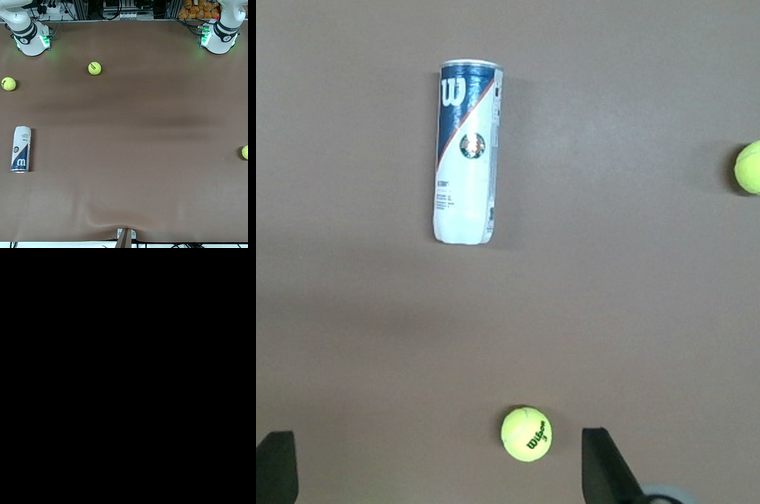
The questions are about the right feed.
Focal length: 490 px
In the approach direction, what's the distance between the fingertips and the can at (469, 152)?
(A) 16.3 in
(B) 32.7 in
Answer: A
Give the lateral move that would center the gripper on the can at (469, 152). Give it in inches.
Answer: 0.5 in right.
